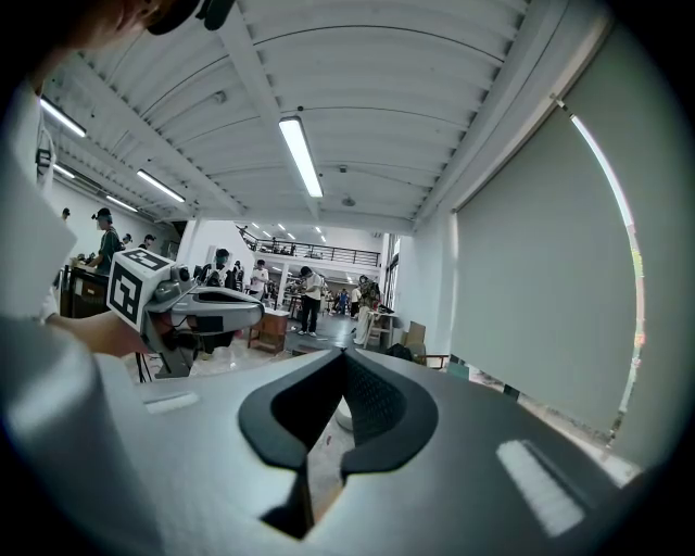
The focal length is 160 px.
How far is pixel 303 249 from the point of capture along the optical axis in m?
5.215

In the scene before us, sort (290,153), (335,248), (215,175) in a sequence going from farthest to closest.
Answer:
(335,248) > (215,175) > (290,153)

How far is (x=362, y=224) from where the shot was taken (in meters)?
3.171

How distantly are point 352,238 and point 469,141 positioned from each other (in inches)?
157.00

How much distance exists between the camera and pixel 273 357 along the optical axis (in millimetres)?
2544

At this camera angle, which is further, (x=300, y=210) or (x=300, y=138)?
(x=300, y=210)

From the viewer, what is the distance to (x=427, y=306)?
216.5 cm

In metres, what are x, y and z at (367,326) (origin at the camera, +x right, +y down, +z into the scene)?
(0.409, 1.110, 3.305)

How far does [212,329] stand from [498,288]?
172.3cm

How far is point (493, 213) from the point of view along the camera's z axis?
120.4 cm

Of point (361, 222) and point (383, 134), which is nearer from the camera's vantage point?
point (383, 134)

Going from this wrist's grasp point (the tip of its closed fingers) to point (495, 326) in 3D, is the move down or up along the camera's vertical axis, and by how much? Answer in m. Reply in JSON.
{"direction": "down", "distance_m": 0.396}

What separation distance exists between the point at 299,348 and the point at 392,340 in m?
1.746

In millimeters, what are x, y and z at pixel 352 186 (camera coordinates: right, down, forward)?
(70, -1339, 2365)

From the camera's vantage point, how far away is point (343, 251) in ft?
16.622

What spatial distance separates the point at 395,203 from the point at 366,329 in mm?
2504

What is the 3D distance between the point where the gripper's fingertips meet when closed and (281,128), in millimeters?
1742

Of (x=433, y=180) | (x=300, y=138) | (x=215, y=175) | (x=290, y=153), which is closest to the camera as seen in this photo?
(x=300, y=138)

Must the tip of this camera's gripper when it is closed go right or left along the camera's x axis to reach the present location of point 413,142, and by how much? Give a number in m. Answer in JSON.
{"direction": "right", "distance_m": 0.705}

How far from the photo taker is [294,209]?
10.878ft

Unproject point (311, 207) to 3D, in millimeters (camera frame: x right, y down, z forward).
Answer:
(-675, -1196, 2871)

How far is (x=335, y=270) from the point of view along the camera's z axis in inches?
204.87

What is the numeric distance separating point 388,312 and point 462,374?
7.381ft

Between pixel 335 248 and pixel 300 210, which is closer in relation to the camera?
pixel 300 210

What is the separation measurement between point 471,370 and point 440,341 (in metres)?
0.511

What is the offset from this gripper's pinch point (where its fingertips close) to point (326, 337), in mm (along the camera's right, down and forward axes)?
(-473, 1381, 3400)

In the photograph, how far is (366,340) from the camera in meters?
3.187
